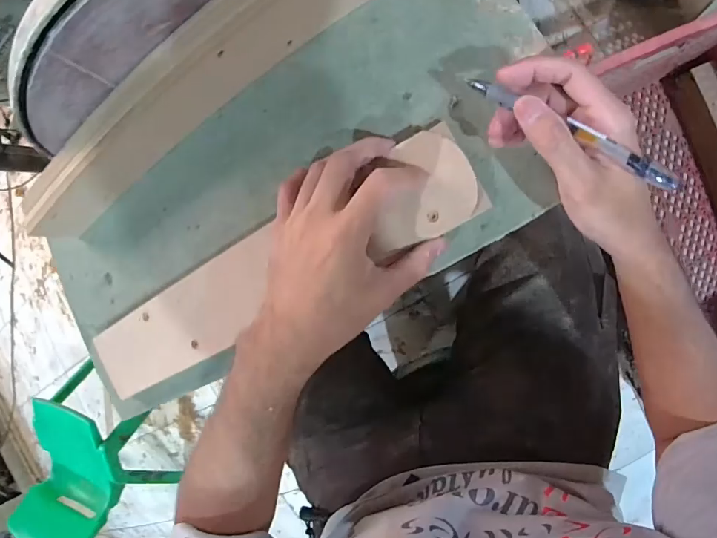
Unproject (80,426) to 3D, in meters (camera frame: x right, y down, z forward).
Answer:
(-0.648, 0.387, 0.883)

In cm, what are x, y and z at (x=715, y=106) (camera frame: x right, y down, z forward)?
(64.0, -27.1, 59.1)

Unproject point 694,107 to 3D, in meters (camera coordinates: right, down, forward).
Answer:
(0.644, -0.290, 0.655)

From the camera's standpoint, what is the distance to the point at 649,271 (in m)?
0.240

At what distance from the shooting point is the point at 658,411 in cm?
31.4

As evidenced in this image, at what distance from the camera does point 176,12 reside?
0.258m

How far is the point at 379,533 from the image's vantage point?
319 millimetres

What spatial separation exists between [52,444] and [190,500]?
959mm

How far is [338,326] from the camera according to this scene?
10.54 inches

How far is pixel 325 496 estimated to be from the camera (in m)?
0.473

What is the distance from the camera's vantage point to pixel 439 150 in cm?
28.7

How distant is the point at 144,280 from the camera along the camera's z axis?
0.385 metres

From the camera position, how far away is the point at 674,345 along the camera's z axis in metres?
0.259

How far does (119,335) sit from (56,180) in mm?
153

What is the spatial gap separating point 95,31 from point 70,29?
0.019 metres
